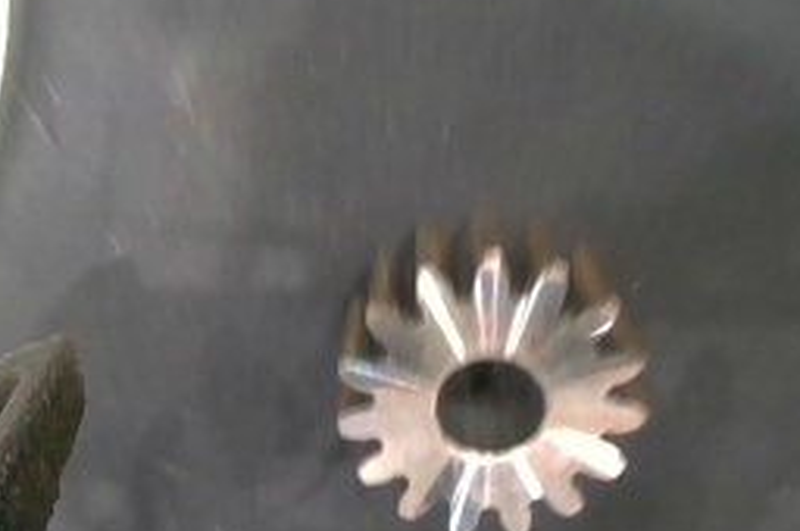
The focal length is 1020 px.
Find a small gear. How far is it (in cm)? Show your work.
Position in the image: (492, 410)
Endpoints: (348, 388), (617, 388)
Size in pixels = 617 - 348 = 269 px
Physical size ≈ 3.7 cm
Depth = focal length * physical size / size in pixels = 1020 * 3.7 / 269 = 14.0 cm
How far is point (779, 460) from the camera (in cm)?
16.9
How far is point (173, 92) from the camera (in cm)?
14.5
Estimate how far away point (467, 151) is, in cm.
14.8
